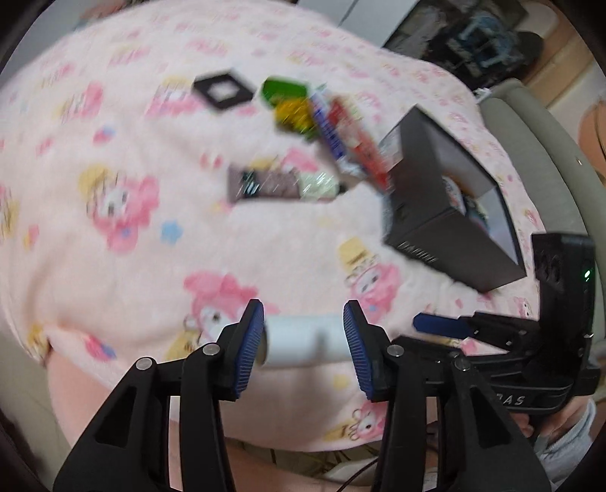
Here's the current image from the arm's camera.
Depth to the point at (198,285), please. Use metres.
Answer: About 0.172 metres
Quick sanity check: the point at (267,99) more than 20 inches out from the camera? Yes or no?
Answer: No
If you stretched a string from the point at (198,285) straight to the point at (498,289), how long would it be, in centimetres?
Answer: About 53.8 centimetres
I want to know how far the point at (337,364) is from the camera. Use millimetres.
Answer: About 197 millimetres
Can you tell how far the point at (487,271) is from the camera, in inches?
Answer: About 11.4 inches
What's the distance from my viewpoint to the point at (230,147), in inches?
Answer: About 9.6 inches
